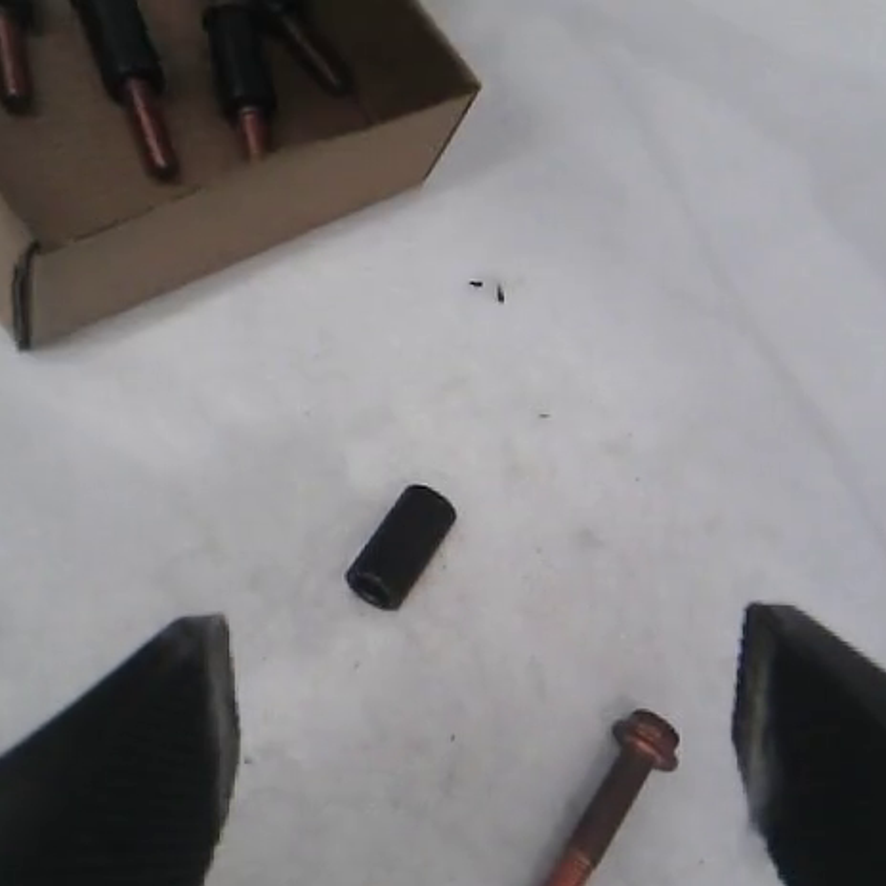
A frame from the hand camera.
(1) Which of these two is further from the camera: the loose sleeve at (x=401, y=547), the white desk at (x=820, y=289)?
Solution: The white desk
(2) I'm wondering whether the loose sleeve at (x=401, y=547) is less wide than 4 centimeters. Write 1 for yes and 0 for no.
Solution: 1
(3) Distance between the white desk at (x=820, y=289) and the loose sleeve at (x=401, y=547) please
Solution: 22.0 centimeters
